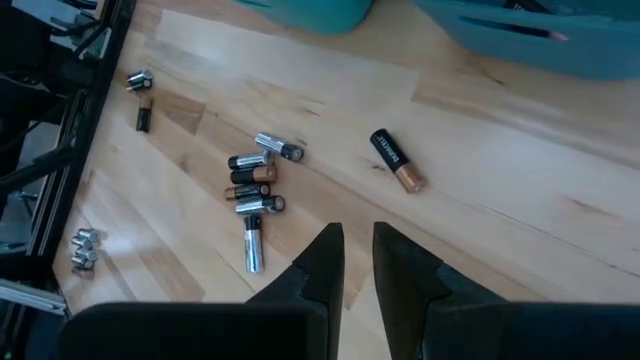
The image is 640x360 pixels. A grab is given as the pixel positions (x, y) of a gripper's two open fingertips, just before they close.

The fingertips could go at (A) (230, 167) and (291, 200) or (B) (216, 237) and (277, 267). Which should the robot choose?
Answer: A

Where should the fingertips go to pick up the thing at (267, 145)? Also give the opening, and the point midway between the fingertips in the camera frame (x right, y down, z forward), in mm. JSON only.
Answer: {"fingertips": [[229, 183], [292, 204]], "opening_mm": 87, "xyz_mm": [-61, 8, 298]}

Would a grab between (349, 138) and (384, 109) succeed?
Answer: No

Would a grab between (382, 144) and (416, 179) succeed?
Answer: No

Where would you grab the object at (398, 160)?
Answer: [[379, 177], [419, 144]]

